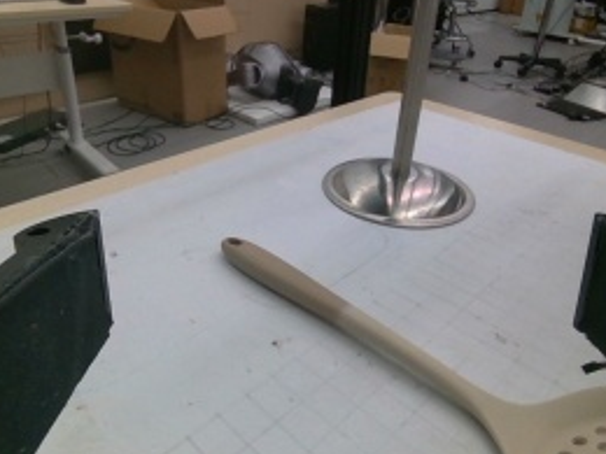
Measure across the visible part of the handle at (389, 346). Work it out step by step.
Actual span ≈ 21.1 cm
Edge pixels: (225, 243), (497, 414)
Apparent span = √((497 − 225)² + (414 − 243)²) = 321 px
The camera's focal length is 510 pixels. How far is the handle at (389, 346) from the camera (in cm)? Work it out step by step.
Distance from the camera = focal length × actual span ÷ apparent span = 510 × 21.1 ÷ 321 = 33.5 cm
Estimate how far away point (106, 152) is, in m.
2.011
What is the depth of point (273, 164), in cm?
56.1
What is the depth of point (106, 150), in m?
2.043
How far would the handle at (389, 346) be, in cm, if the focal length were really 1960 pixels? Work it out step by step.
Distance from the camera = focal length × actual span ÷ apparent span = 1960 × 21.1 ÷ 321 = 128.8 cm
